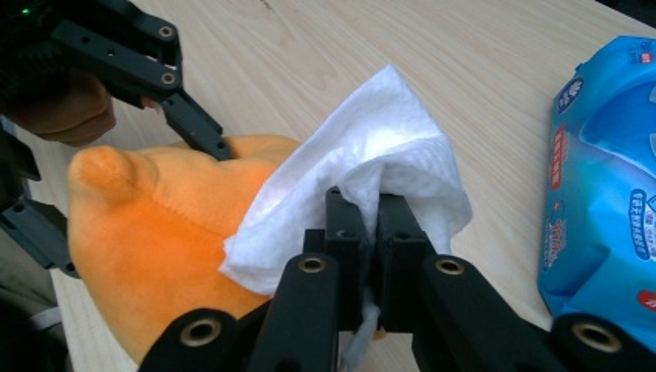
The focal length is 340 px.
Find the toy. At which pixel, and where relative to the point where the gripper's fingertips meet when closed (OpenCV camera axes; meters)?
(157, 225), offset (-0.065, 0.007, -0.002)

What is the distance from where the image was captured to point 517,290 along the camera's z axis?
20.5 centimetres

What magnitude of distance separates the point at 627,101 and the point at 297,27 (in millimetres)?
290

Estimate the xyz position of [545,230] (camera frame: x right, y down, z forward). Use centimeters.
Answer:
(14.1, 2.9, 21.6)

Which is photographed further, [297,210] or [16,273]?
[16,273]

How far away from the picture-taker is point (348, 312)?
2.94 inches

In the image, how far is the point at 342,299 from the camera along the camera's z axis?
0.075m

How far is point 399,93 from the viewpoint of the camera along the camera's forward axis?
9.7 centimetres

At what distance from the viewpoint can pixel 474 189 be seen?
0.806 ft

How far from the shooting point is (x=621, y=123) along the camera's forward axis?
19.7 centimetres

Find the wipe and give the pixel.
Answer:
(372,155)

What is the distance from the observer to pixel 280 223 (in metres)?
0.093

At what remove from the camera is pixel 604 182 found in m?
0.181

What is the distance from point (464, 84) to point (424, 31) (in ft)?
0.289

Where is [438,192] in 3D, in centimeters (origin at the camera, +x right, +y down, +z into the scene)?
(3.2, 0.2, 9.7)

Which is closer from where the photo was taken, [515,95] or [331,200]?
[331,200]

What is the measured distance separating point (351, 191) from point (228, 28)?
0.334 m

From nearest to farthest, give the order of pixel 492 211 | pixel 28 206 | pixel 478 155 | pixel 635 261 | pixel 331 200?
pixel 331 200 → pixel 28 206 → pixel 635 261 → pixel 492 211 → pixel 478 155

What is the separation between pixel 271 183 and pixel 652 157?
0.205 meters
